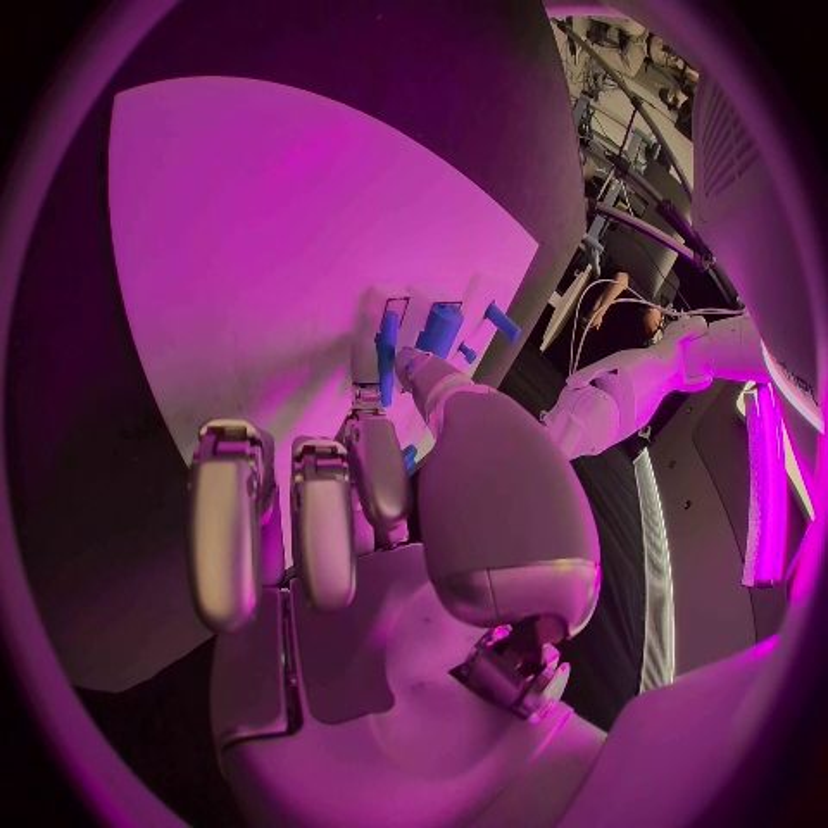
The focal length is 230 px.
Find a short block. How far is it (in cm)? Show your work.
Location: (442, 323)
Edge pixels: (426, 321), (457, 334)
Size in the image = sqrt((457 - 426)^2 + (334 - 321)^2) = 34 px
Physical size ≈ 2.3 cm
Distance from the camera = focal length * physical size / size in the image = 230 * 2.3 / 34 = 15.6 cm
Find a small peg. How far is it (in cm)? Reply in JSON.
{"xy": [499, 319], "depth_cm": 23.7}
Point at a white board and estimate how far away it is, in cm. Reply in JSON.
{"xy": [259, 225], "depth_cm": 6.3}
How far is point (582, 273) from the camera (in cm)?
113.9
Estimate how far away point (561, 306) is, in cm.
128.4
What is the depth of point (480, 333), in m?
0.277
